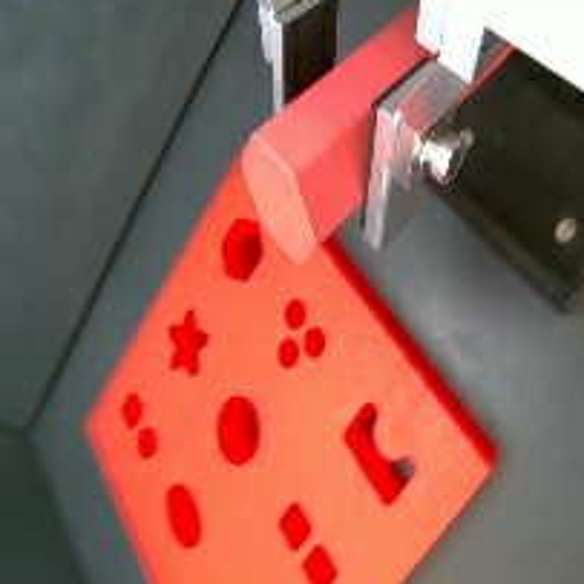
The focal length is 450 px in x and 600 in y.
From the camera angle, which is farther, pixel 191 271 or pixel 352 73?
pixel 191 271

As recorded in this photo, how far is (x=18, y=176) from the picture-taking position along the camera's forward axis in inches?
16.56

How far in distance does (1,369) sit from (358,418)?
1.282 feet

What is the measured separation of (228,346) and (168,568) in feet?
0.438

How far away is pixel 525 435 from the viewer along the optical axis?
275mm

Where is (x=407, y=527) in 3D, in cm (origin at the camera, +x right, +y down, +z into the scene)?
(6.6, 10.2, 25.9)

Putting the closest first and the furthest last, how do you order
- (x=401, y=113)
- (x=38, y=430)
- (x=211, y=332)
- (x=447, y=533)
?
(x=401, y=113)
(x=447, y=533)
(x=211, y=332)
(x=38, y=430)

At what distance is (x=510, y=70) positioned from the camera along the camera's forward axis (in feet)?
0.930

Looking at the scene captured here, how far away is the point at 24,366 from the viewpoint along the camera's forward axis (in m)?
0.484

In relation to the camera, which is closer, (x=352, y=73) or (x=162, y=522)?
(x=352, y=73)

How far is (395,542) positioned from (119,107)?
0.355 metres

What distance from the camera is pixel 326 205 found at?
0.126m

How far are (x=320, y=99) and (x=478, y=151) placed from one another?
7.96 inches

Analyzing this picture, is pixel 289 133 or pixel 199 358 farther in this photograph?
pixel 199 358

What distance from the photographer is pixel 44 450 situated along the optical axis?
500 millimetres

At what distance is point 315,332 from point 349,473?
0.070 meters

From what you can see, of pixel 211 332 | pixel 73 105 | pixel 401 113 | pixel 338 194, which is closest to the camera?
pixel 401 113

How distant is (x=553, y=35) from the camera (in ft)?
0.218

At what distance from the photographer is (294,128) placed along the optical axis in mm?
124

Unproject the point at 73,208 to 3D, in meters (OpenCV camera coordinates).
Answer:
(-0.209, -0.060, 0.438)

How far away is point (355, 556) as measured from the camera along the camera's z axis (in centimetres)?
27.4

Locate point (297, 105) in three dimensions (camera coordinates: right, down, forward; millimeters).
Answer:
(2, -40, 127)

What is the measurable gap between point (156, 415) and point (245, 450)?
0.245ft
